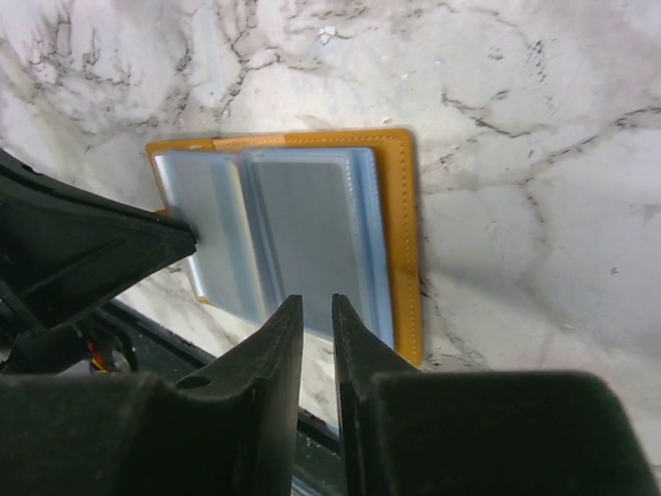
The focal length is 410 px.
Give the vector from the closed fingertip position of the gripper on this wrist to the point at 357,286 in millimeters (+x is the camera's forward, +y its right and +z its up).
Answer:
(24, 17, 4)

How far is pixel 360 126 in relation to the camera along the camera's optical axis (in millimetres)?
154

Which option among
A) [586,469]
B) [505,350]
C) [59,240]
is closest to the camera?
[586,469]

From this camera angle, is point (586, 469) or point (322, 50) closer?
point (586, 469)

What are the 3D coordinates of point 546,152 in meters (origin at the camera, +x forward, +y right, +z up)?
(0.122, 0.065, 0.030)

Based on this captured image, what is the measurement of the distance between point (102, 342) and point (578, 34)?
0.468m

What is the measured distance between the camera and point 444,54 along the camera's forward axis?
4.98 inches

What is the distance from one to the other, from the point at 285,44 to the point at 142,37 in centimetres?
9.5

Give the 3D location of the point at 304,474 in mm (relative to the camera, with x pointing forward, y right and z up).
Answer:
(304, -22, -170)

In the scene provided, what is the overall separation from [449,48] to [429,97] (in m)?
0.016

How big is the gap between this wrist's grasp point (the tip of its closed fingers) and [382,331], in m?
0.042

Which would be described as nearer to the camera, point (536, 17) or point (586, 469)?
point (586, 469)

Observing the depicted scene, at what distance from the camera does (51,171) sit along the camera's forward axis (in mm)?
337

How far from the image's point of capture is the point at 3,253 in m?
0.175

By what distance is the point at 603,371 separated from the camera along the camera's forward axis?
13.9 cm

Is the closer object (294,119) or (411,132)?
(411,132)

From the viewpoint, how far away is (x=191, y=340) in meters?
0.318

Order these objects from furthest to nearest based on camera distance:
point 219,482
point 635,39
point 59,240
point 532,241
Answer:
point 59,240, point 532,241, point 635,39, point 219,482

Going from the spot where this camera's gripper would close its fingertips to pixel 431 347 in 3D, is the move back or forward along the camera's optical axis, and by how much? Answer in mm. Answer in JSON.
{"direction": "forward", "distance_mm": 30}

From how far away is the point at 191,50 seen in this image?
18.7 cm

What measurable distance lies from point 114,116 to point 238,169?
12.0 cm

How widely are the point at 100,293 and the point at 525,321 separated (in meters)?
0.194

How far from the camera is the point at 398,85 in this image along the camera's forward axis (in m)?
0.139

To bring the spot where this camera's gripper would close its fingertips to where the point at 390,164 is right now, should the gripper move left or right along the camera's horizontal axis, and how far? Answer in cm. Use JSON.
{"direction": "right", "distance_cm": 2.7}

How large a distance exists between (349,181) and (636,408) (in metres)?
0.128

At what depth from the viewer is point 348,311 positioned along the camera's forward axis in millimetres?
122

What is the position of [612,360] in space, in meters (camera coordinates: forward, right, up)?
(0.136, 0.095, -0.037)
